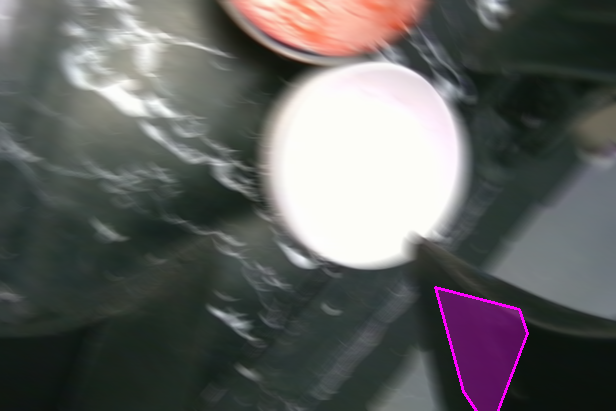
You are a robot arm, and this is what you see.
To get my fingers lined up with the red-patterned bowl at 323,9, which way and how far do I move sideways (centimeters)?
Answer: 0.5 to the right
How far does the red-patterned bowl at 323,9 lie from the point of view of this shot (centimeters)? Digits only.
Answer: 24.2
